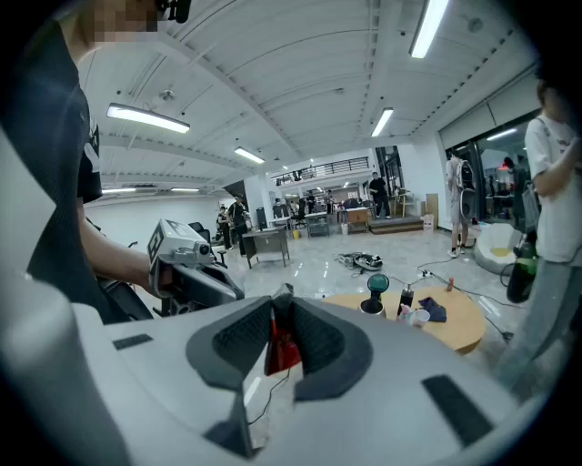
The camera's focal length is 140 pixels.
How far into the scene is the spot at pixel (x=236, y=270), counting from the camera? 2.79m
I'd like to know which is nearer the camera: the spot at pixel (x=202, y=233) or the spot at pixel (x=254, y=216). the spot at pixel (x=202, y=233)
Depth estimate for the spot at pixel (x=196, y=208), please. 4.66m
how far between the spot at pixel (x=202, y=233) and the spot at pixel (x=254, y=216) 3.39m
